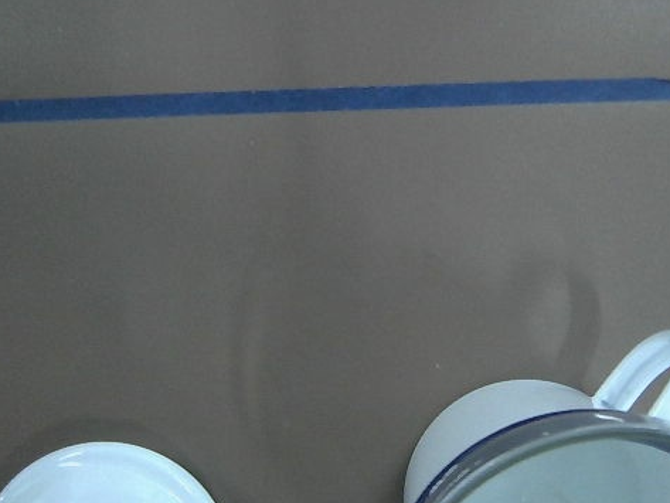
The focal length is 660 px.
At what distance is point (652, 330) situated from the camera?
259 millimetres

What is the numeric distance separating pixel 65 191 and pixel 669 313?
0.255 metres

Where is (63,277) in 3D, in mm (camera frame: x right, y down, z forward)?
(-114, 11, 285)

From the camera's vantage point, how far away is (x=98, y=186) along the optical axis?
11.21 inches

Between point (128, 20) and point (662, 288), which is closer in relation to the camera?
point (662, 288)

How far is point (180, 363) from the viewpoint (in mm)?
278

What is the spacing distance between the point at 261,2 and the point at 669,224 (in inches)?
7.53

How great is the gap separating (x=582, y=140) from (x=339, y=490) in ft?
0.574

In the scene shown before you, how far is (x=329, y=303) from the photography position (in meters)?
0.273

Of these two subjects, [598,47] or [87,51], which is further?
[87,51]

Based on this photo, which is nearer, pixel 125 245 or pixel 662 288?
pixel 662 288

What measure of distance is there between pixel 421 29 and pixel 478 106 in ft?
0.131

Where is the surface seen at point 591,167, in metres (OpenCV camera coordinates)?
(0.104, -0.034, 0.264)

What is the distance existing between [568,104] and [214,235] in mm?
156

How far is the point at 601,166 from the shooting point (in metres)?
0.264

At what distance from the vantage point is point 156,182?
0.282 metres

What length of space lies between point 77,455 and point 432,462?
0.143 m

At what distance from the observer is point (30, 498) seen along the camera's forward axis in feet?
0.880

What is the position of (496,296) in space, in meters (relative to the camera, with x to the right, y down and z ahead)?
(0.066, 0.019, 0.266)

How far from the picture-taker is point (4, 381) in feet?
0.939

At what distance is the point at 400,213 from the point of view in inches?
10.68
